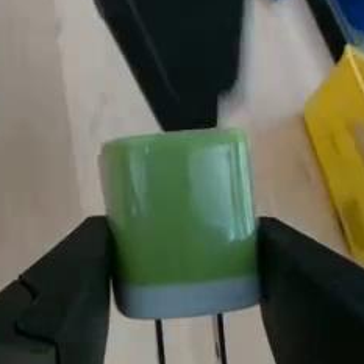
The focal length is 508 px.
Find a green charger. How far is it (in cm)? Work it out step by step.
Position in the image: (175, 219)
Edges: (170, 132), (193, 315)
Size in the image = sqrt((193 - 170)^2 + (315 - 132)^2) = 184 px
Real size ≈ 3.5 cm
Distance = focal length * real size / size in the image = 508 * 3.5 / 184 = 9.7 cm
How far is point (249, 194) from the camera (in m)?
0.101
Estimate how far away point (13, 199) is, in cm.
21.3
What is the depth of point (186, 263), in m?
0.096
